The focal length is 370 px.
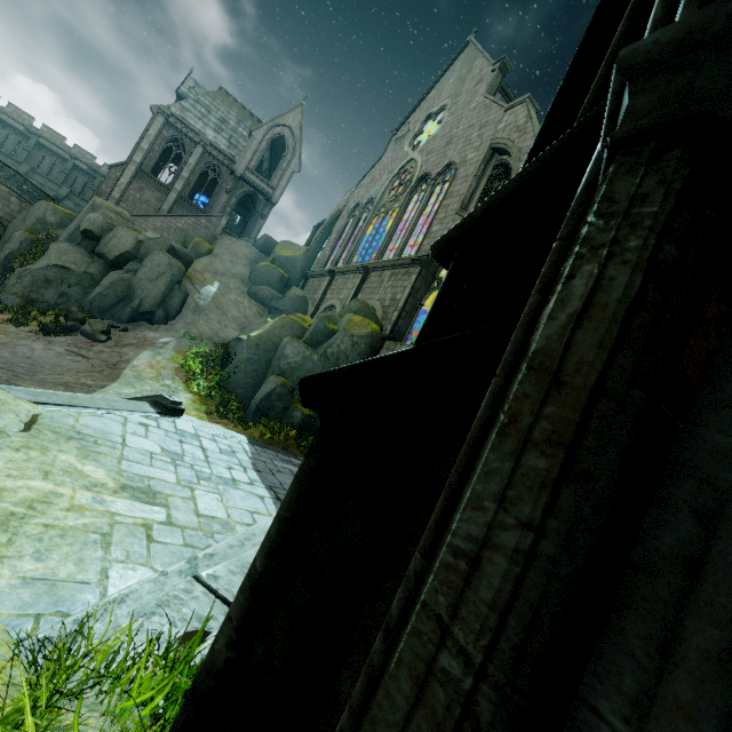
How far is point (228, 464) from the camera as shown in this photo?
849cm

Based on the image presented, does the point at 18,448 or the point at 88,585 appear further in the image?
the point at 18,448

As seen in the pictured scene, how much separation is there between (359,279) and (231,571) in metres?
20.6

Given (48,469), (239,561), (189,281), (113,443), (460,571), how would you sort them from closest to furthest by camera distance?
(460,571), (239,561), (48,469), (113,443), (189,281)

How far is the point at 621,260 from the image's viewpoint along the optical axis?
26.4 inches

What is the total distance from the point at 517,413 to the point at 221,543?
17.8 ft

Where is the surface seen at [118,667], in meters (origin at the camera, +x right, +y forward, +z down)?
(-1.20, 1.78, 1.46)

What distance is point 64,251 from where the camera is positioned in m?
19.3

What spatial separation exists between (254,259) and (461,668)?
107 feet

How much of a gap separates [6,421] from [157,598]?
13.6ft

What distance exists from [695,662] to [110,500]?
6044mm

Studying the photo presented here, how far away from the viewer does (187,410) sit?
551 inches

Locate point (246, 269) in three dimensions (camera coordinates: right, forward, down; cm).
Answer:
(-945, 2894, -764)

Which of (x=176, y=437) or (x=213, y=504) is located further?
(x=176, y=437)

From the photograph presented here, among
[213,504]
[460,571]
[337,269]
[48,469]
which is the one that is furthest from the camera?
[337,269]

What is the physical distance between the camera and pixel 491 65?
75.4 feet

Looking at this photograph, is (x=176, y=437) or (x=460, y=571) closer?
(x=460, y=571)

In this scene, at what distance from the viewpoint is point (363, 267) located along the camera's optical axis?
2297 centimetres

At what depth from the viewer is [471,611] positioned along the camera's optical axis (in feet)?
1.99

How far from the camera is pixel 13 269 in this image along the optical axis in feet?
72.3

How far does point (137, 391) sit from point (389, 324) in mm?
11189

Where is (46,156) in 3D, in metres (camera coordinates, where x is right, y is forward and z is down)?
(-35.84, 41.03, -23.53)

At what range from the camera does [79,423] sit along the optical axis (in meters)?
6.83
